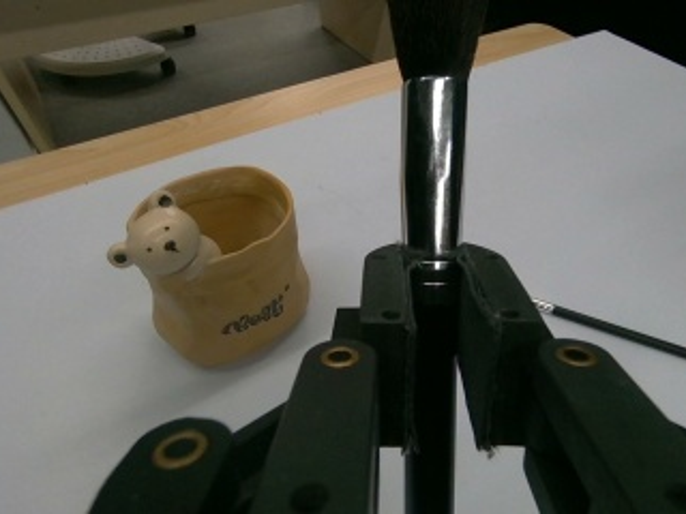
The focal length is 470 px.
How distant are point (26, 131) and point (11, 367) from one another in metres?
1.270

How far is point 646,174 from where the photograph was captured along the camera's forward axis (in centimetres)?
36.0

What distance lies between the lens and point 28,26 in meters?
1.171

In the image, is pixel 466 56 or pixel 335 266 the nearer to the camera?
pixel 466 56

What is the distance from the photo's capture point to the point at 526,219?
1.083 feet

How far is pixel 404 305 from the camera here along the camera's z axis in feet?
0.256

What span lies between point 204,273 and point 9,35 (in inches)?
51.52

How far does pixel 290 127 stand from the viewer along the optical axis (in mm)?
420

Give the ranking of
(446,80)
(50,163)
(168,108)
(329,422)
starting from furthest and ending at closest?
(168,108), (50,163), (446,80), (329,422)

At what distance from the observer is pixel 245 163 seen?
386 millimetres

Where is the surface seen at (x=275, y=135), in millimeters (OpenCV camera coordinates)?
(-58, -106, 412)

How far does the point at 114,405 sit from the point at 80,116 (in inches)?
64.49

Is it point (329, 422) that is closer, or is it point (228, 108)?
point (329, 422)

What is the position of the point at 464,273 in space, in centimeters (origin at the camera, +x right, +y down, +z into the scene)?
(2.3, 0.3, 8.6)

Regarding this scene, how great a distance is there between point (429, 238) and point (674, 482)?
0.169 feet

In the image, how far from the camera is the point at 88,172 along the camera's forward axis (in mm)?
417

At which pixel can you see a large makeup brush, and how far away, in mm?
[434, 161], 81 mm

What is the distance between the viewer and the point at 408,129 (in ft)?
0.269
